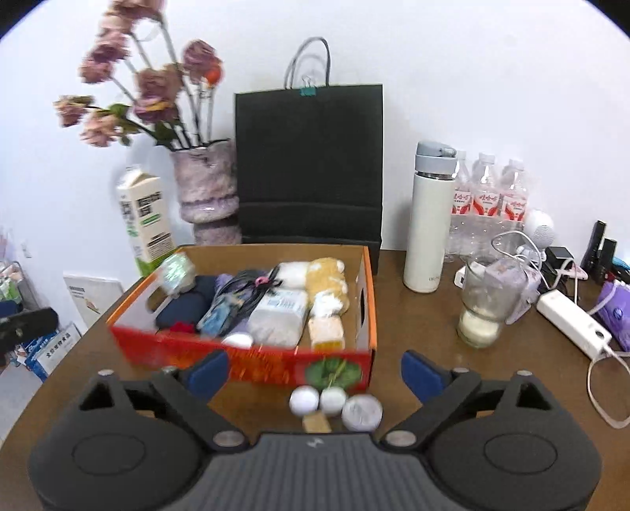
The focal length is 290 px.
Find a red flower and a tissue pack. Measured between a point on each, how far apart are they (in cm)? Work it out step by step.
Red flower: pixel (182, 327), depth ≈ 35.6 cm
Tissue pack: pixel (280, 315), depth ≈ 35.0 cm
Gap across the image ≈ 13.5 cm
Depth gap = 35.6 - 35.0 = 0.6 cm
Total distance = √(gap across the image² + depth gap²) = √(13.5² + 0.6²) = 13.5 cm
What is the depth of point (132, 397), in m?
0.074
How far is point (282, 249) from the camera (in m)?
0.461
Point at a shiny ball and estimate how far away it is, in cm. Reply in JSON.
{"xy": [178, 272], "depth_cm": 38.2}
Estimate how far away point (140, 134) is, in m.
0.552
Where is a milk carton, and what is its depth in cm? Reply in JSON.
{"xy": [146, 220], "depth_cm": 45.2}
